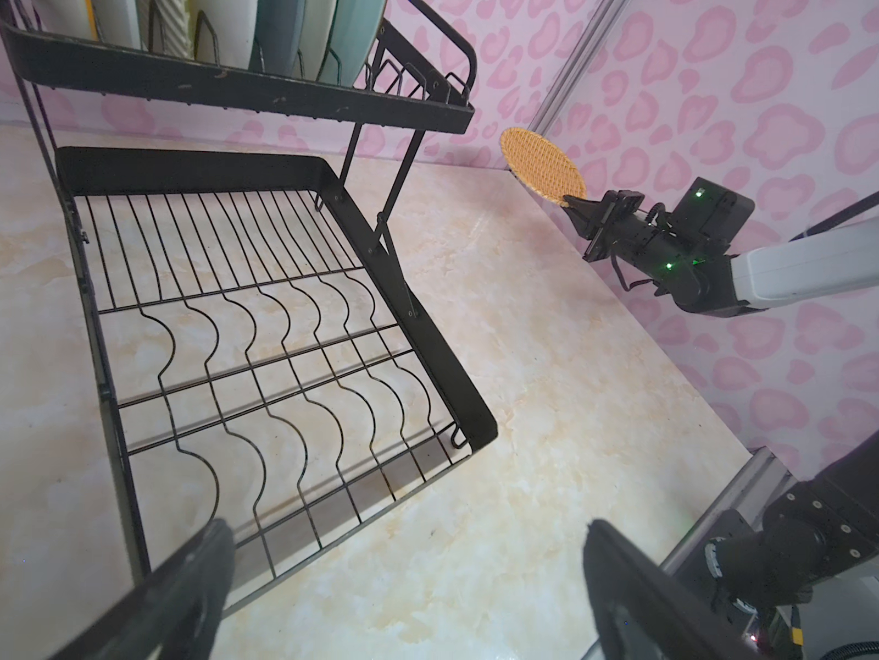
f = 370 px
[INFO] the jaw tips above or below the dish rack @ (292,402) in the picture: Below.
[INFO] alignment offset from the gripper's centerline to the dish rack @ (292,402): Left 10.5 centimeters, down 13.1 centimeters.
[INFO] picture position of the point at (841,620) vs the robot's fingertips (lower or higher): Lower.
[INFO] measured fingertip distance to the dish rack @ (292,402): 28.5 centimeters.
